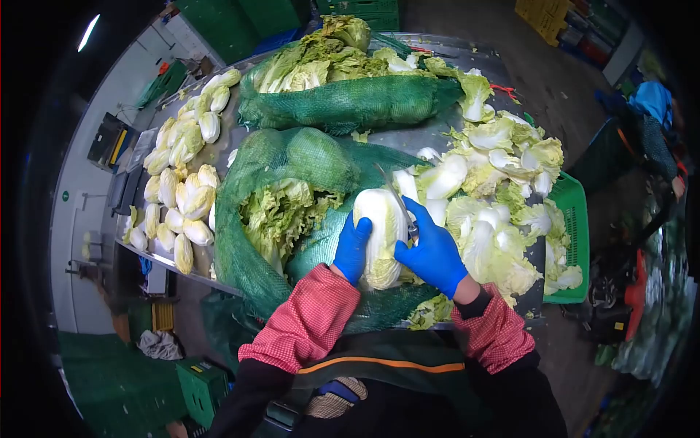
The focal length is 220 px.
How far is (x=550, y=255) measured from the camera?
2.280 ft

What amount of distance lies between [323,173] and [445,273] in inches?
14.32

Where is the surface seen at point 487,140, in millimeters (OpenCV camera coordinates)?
(362, -256, 547)

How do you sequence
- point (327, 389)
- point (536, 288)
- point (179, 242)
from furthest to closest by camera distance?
point (179, 242) → point (536, 288) → point (327, 389)

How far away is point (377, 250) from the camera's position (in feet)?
1.073

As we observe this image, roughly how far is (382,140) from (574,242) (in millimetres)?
951

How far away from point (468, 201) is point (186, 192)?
3.164ft

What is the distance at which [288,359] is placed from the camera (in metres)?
0.291

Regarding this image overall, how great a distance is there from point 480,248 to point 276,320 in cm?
41.3

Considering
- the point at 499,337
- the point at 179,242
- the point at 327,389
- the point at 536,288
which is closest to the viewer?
the point at 327,389

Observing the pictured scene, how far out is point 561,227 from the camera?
0.691 metres

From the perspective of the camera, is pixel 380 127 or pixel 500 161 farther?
pixel 380 127

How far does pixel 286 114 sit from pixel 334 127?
148 millimetres

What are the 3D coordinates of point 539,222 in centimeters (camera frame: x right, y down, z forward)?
(47.5, -1.3, 47.0)

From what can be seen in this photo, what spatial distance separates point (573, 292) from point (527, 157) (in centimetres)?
60.6

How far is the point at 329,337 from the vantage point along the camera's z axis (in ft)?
1.146

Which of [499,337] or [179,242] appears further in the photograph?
[179,242]

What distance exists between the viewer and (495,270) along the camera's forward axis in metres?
0.414

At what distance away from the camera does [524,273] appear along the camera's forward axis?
1.454 feet

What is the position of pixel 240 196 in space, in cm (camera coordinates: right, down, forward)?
(-29.8, -7.4, 47.6)

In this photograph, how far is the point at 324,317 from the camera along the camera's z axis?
1.106 ft

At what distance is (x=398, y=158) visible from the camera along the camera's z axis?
0.575m

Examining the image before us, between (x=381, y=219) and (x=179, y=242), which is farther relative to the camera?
(x=179, y=242)
